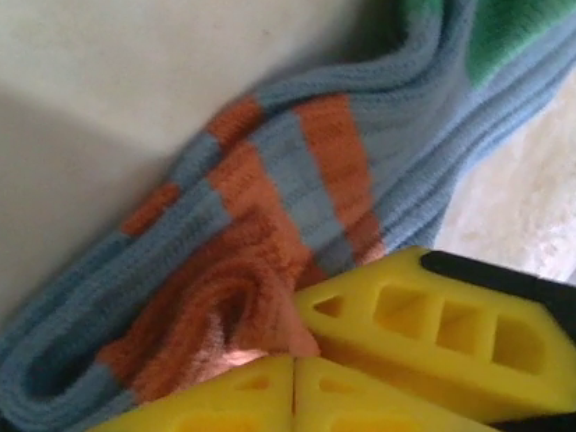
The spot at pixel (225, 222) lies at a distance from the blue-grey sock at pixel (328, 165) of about 1 inch.
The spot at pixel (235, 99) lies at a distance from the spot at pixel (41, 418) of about 2 inches.
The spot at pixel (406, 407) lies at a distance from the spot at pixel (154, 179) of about 2 inches.
